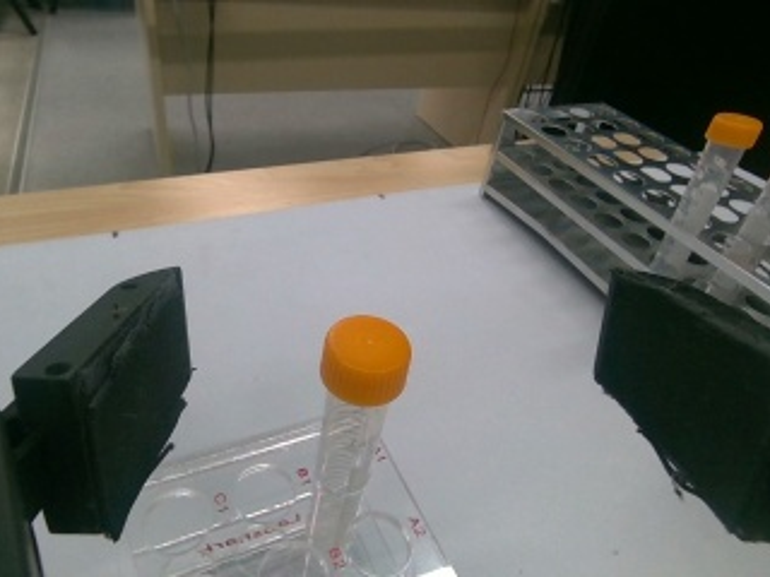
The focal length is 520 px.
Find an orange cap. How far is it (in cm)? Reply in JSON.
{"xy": [366, 354], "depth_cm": 12.1}
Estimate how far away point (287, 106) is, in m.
2.357
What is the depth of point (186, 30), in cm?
132.8
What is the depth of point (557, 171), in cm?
37.5
